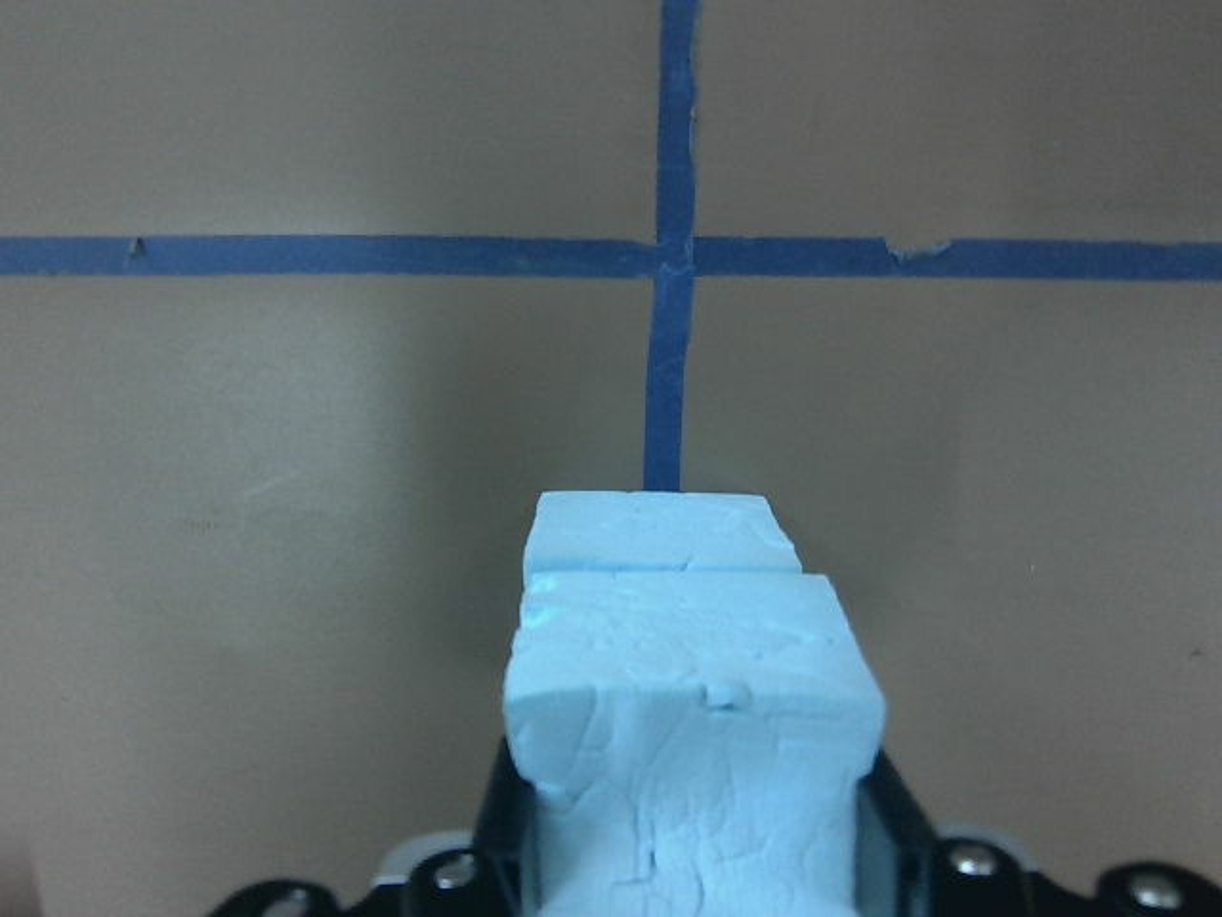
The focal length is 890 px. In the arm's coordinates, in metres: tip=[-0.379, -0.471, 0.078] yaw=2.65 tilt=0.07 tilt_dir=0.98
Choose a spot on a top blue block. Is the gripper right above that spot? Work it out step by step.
Top blue block: pixel (692, 734)
Spot straight below the gripper: (684, 779)
Offset right in the image: about 0.000 m
Offset up in the image: about 0.017 m
Image right, in the arm's axes = (cos(yaw), sin(yaw)) = (cos(2.65), sin(2.65)) = (-0.882, 0.472)
Image up, in the arm's axes = (-sin(yaw), cos(yaw)) = (-0.472, -0.882)
Move = offset right * image right + offset up * image up = 0.000 * (-0.882, 0.472) + 0.017 * (-0.472, -0.882) = (-0.008, -0.015) m
Target = tip + move = (-0.379, -0.471) + (-0.008, -0.015) = (-0.387, -0.486) m
Distance to move = sqrt((-0.008)^2 + (-0.015)^2) = 0.017 m
Lined up (within 0.02 m)? 0.017 < 0.02, so yes
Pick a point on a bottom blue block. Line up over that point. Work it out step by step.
Bottom blue block: pixel (659, 533)
Spot straight below the gripper: (684, 779)
Offset right in the image: about -0.003 m
Offset up in the image: about 0.030 m
Image right, in the arm's axes = (cos(yaw), sin(yaw)) = (cos(2.65), sin(2.65)) = (-0.882, 0.472)
Image up, in the arm's axes = (-sin(yaw), cos(yaw)) = (-0.472, -0.882)
Move = offset right * image right + offset up * image up = -0.003 * (-0.882, 0.472) + 0.030 * (-0.472, -0.882) = (-0.012, -0.028) m
Target = tip + move = (-0.379, -0.471) + (-0.012, -0.028) = (-0.391, -0.499) m
Distance to move = sqrt((-0.012)^2 + (-0.028)^2) = 0.030 m
Lined up to begin with (within 0.02 m)? 0.030 >= 0.02, so no
